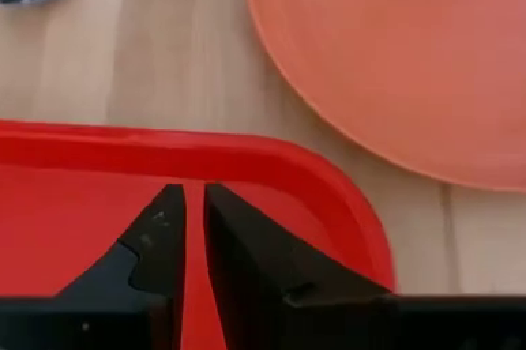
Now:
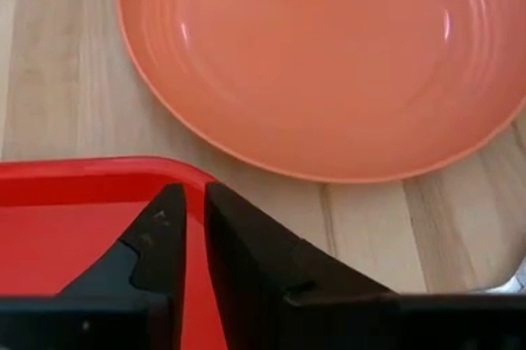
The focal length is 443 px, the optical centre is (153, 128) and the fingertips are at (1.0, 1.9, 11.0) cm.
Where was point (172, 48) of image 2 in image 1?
[293, 27]
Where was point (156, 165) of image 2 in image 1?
[266, 146]
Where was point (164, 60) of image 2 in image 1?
[287, 36]
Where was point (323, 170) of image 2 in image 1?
[444, 170]
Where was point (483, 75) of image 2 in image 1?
out of view
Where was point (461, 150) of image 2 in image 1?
out of view
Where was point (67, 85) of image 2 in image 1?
[178, 51]
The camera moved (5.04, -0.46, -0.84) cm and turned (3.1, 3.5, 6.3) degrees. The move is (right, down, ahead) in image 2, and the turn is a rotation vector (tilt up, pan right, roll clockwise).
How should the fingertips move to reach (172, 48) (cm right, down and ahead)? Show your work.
Same point in image 1: (293, 27)
Lens distortion: small
With the camera's turn undone = (293, 27) rotated by (-3.1, -3.5, -6.3) degrees = (252, 41)
Shift in x = 252 - 172 = 80 px
Pixels from centre = 252 - 153 = 99 px
Depth = (focal length * move right - pixels from centre * move ahead) / shift = (443 * 5.04 - 99 * (-0.84)) / 80 = (2232.72 - (-83.16)) / 80 = 2315.88 / 80 = 28.9 cm
Right of the camera = (x - centre x) * depth / focal length = (172 - 153) * 28.9 / 443 = 1.2 cm
Down from the camera = (y - centre y) * depth / focal length = (48 - 128) * 28.9 / 443 = -5.2 cm
From the fingertips = (right, down, depth) - fingertips = (1.2, -5.2, 28.9) - (1.0, 1.9, 11.0) = (0.2, -7.1, 17.9) cm
Would the fingertips close on that exact spot? no
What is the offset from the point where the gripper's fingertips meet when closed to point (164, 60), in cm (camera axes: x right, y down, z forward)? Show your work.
Same point in image 1: (287, 36)
Lens distortion: small
With the camera's turn undone = (287, 36) rotated by (-3.1, -3.5, -6.3) degrees = (248, 50)
Shift in x = 248 - 164 = 84 px
Pixels from centre = 248 - 153 = 95 px
Depth = (focal length * move right - pixels from centre * move ahead) / shift = (443 * 5.04 - 95 * (-0.84)) / 84 = (2232.72 - (-79.8)) / 84 = 2312.52 / 84 = 27.5 cm
Right of the camera = (x - centre x) * depth / focal length = (164 - 153) * 27.5 / 443 = 0.7 cm
Down from the camera = (y - centre y) * depth / focal length = (60 - 128) * 27.5 / 443 = -4.2 cm
From the fingertips = (right, down, depth) - fingertips = (0.7, -4.2, 27.5) - (1.0, 1.9, 11.0) = (-0.3, -6.1, 16.5) cm
Would the fingertips close on that exact spot? no
